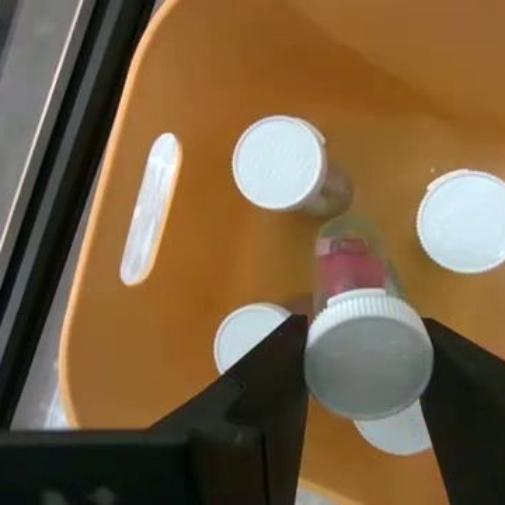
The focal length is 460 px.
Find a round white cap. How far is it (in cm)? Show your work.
Pixel: (369, 351)
Edge pixels: (368, 289), (368, 418)
Size in the image = 418 - 289 = 129 px
Physical size ≈ 2.7 cm
Depth = focal length × physical size / size in the image = 460 × 2.7 / 129 = 9.6 cm
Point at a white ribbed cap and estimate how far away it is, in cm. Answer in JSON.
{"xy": [248, 324], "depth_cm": 13.2}
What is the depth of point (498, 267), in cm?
17.5
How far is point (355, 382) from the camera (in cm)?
9.5
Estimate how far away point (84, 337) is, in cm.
12.6
